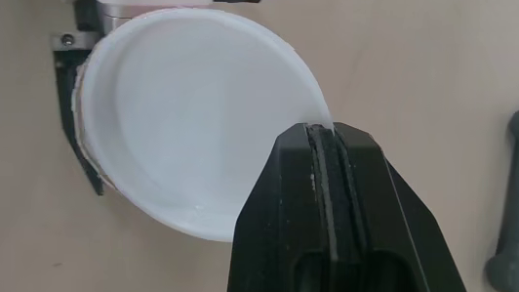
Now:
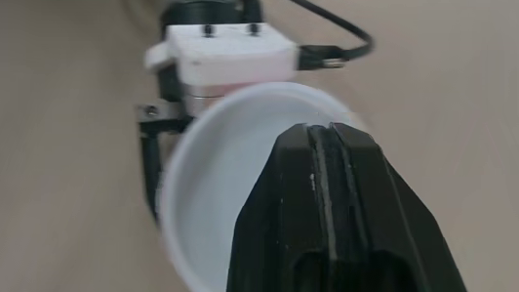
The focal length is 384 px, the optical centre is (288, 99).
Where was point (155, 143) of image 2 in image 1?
[73, 72]
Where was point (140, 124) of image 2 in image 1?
[55, 52]
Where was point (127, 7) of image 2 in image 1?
out of view
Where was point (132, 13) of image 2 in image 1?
out of view
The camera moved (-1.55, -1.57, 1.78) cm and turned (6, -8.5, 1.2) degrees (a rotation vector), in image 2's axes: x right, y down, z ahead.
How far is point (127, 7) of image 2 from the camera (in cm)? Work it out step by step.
Match in image 1: out of view, so can't triangulate
Depth ≈ 24.8 cm
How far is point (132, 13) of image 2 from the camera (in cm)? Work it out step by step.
Match in image 1: out of view, so can't triangulate
Depth ≈ 24.9 cm
